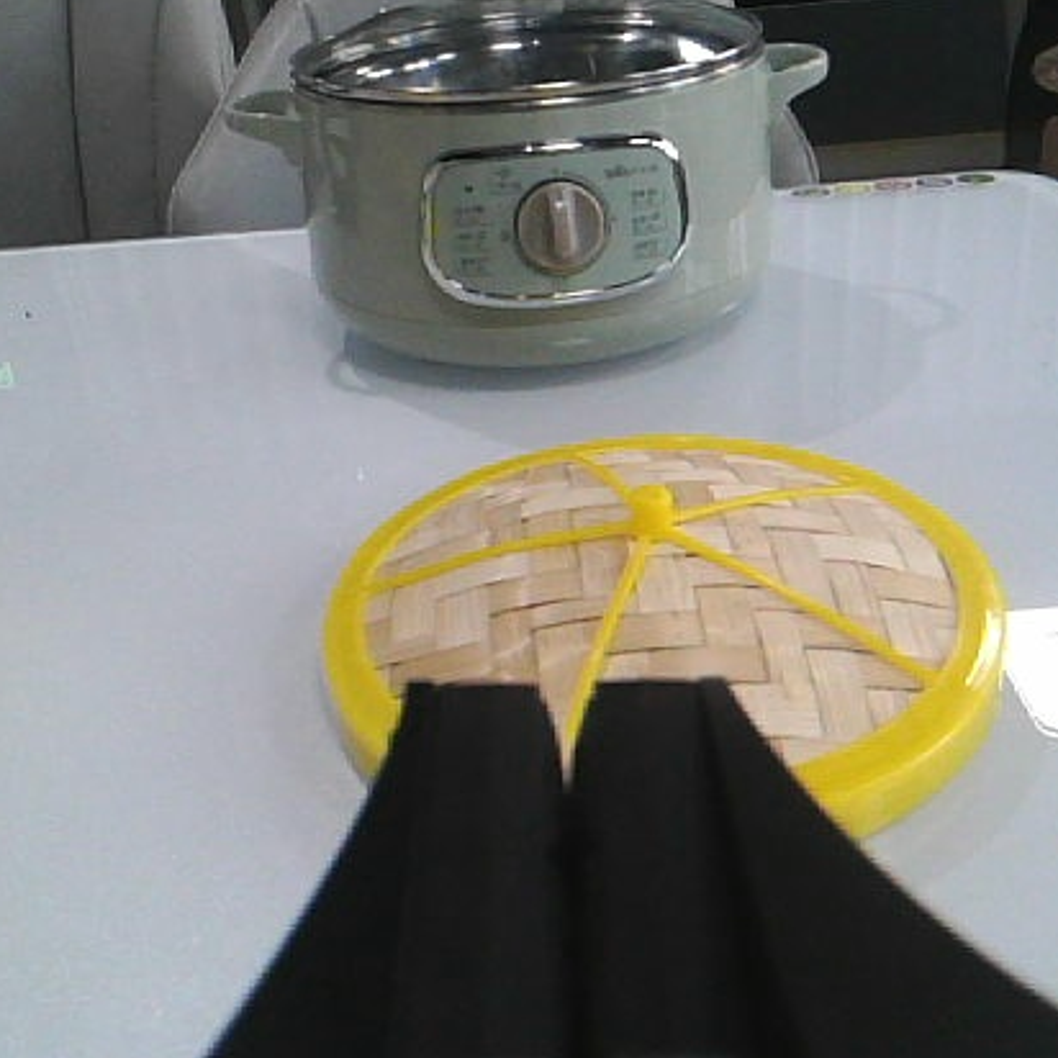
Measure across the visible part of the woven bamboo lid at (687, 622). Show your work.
Real size: about 21.2 cm
Opposite edges: (344, 577), (998, 663)
Size in pixels = sqrt((998 - 344)^2 + (663 - 577)^2) = 660 px
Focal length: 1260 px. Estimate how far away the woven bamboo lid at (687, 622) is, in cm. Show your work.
Depth = focal length * real size / size in pixels = 1260 * 21.2 / 660 = 40.5 cm
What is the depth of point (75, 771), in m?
0.387
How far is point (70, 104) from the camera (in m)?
1.496
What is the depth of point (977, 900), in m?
0.322
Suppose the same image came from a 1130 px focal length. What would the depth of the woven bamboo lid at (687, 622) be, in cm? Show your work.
Depth = focal length * real size / size in pixels = 1130 * 21.2 / 660 = 36.3 cm
